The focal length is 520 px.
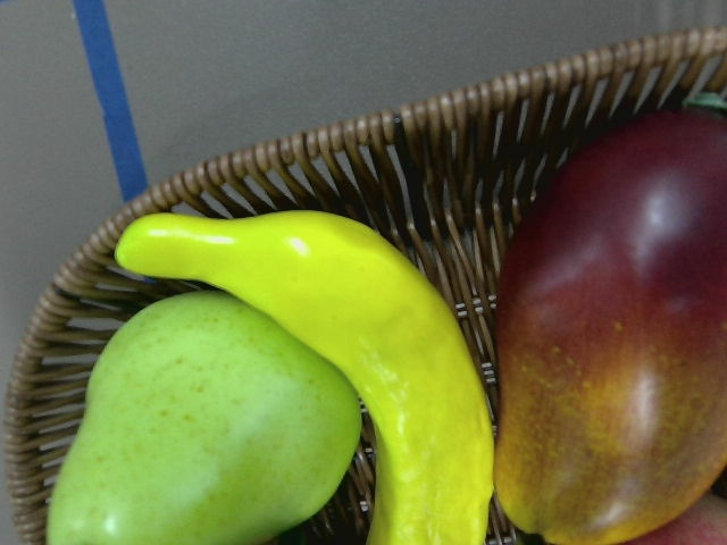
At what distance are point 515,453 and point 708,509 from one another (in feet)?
0.172

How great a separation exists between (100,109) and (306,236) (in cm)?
10.2

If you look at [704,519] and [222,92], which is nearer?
[704,519]

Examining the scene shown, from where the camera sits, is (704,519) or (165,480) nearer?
(165,480)

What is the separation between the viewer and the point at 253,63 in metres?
0.165

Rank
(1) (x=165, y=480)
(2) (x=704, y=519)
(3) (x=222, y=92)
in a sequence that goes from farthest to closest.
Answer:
(3) (x=222, y=92) > (2) (x=704, y=519) > (1) (x=165, y=480)

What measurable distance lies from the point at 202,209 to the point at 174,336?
0.039 m

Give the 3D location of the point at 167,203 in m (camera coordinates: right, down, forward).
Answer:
(-0.050, -0.017, 0.134)

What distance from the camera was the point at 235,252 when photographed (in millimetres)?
120

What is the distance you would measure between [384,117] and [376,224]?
0.151 ft

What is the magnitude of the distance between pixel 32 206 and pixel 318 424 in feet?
0.436

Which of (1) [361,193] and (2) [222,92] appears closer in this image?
(1) [361,193]

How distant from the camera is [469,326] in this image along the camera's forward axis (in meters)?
0.170

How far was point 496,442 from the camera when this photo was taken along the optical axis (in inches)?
5.44

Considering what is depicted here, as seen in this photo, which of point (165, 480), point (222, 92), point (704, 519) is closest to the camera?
point (165, 480)

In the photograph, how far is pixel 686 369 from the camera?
109 mm

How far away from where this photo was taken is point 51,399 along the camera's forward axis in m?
0.158

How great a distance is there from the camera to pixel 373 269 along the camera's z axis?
0.119m

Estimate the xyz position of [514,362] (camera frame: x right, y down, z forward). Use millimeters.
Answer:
(37, 23, 129)

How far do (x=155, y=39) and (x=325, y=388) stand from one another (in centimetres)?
12.2

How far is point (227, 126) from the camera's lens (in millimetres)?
171

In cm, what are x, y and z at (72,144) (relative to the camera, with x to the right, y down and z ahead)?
(-9.8, -4.2, 17.6)

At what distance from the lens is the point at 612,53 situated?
0.117 metres
